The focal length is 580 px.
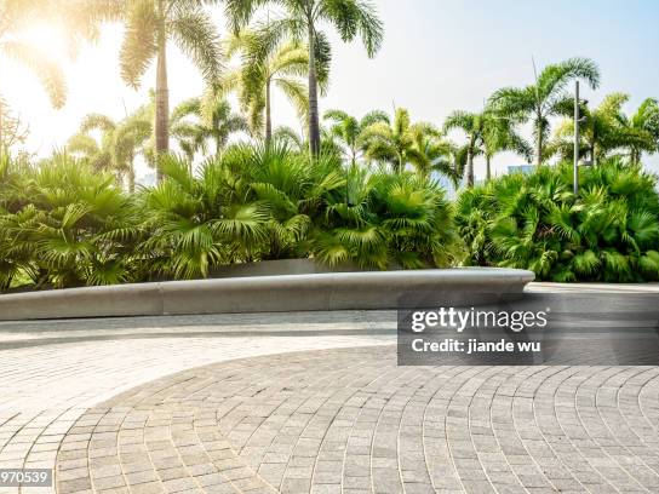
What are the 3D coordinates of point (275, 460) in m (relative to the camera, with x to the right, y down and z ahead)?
(-0.29, 1.17, 3.17)

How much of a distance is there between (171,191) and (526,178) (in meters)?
12.1

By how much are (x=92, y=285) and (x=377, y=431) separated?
712 centimetres

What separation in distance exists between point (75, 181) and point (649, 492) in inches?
368

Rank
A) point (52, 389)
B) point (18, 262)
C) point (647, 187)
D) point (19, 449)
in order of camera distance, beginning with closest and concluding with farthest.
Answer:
point (19, 449) < point (52, 389) < point (18, 262) < point (647, 187)

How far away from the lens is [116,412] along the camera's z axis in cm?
400

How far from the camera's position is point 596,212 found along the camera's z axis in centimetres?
1622

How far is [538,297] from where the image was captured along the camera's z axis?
38.9 feet

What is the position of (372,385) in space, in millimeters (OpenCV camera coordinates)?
(351, 1133, 4741)

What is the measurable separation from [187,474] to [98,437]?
2.74ft

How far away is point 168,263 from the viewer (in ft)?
31.7

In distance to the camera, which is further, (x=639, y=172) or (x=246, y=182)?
(x=639, y=172)

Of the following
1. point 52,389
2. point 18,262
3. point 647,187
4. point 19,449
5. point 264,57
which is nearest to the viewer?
point 19,449

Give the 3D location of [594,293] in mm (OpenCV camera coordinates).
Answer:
(5956, 1050, 13050)

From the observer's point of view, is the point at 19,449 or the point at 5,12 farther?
the point at 5,12

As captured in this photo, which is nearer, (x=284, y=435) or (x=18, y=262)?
(x=284, y=435)

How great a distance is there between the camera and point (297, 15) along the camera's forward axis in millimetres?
22362

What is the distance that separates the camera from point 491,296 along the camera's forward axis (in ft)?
32.9

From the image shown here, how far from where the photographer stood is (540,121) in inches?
1184

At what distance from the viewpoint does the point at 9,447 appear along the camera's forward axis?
3.35 meters

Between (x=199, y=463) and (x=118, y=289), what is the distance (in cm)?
631

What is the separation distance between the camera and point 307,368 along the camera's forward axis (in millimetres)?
5372

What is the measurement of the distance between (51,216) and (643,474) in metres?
8.98
